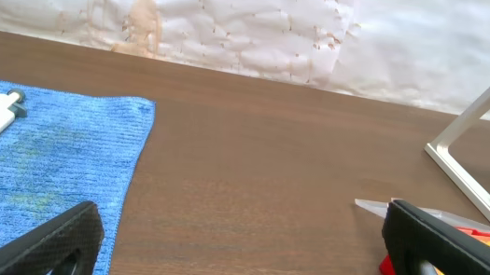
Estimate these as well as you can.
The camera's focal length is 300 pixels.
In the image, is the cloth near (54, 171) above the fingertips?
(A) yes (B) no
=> (A) yes
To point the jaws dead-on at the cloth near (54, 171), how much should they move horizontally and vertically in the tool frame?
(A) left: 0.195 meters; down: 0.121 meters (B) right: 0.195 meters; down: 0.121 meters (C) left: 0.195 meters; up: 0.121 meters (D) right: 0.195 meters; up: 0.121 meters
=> (A) left: 0.195 meters; down: 0.121 meters
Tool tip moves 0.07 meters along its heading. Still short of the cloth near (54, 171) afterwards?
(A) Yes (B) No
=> (A) Yes
